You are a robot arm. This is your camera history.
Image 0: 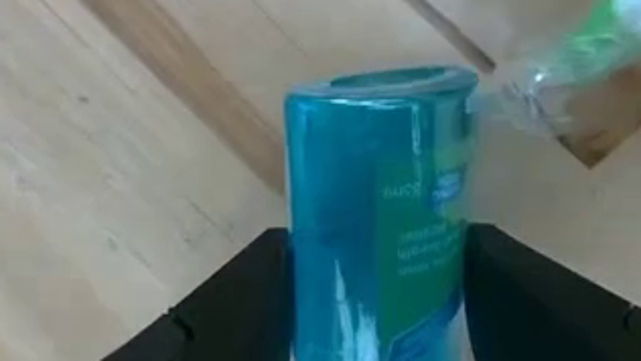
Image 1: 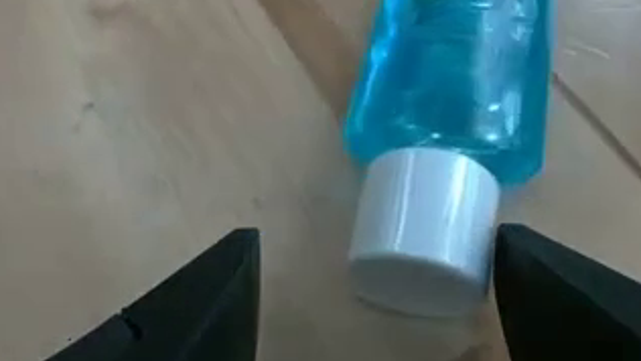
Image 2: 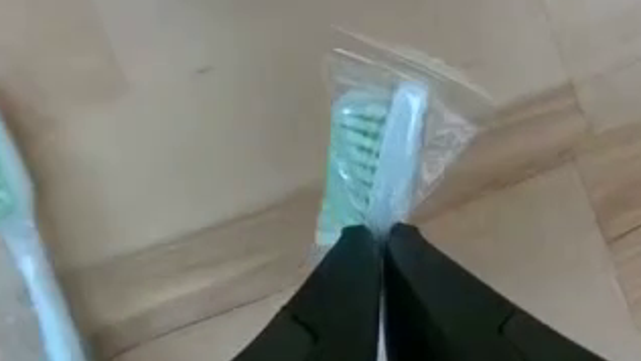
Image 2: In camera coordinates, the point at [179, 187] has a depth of 6 in.
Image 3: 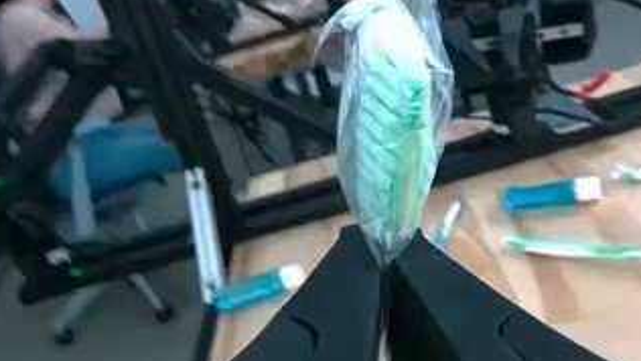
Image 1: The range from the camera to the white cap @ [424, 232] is 4 in.
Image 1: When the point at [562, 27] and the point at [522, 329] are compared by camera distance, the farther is the point at [562, 27].
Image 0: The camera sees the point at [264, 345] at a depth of 3 in.
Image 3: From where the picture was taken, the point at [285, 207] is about 32 in away.
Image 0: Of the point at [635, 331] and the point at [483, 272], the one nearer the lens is the point at [635, 331].
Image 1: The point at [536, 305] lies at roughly 4 in from the camera.
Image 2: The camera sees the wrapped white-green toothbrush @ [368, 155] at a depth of 5 in.
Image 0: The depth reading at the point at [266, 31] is 5 in.
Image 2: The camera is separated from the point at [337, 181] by 5 in.
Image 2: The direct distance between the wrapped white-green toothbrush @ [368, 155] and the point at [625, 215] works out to 2 in.
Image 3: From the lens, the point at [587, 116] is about 30 in away.
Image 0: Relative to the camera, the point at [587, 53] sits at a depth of 4 in.
